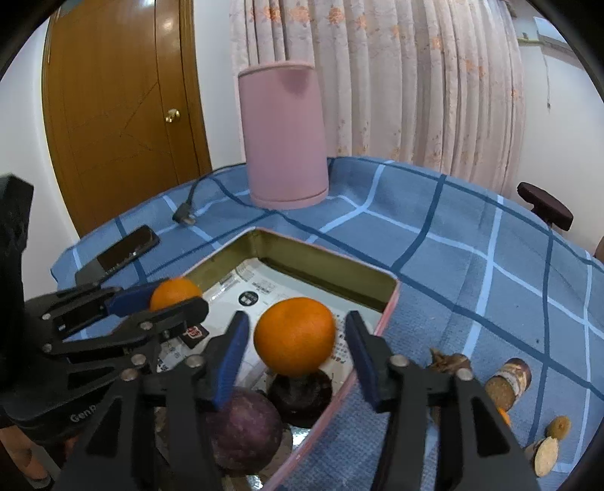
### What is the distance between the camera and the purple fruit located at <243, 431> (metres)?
Estimated at 0.081 m.

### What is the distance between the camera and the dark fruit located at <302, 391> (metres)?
Estimated at 0.117 m.

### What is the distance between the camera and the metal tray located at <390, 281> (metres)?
Estimated at 0.159 m.

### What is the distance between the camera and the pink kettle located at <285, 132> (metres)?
Estimated at 0.287 m.

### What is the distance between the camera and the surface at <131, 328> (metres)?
Estimated at 0.092 m.

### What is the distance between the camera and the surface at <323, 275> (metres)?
Estimated at 0.207 m.

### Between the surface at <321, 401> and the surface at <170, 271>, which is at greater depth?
It's the surface at <170, 271>.

